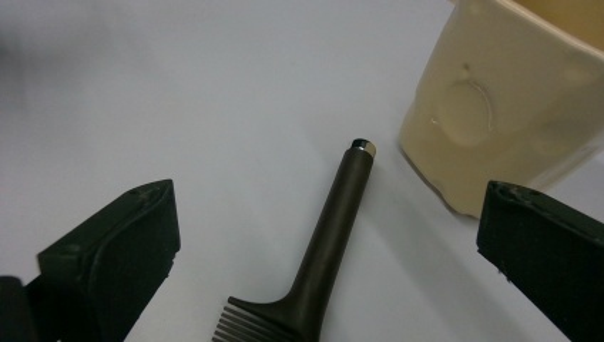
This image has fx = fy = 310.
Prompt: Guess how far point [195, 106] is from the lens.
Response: 23.4 centimetres

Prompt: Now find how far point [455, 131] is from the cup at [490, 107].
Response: 2.4 centimetres

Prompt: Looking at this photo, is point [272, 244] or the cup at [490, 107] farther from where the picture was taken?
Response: point [272, 244]

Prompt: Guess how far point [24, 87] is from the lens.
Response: 23.6 centimetres

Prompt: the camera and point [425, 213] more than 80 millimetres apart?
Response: yes

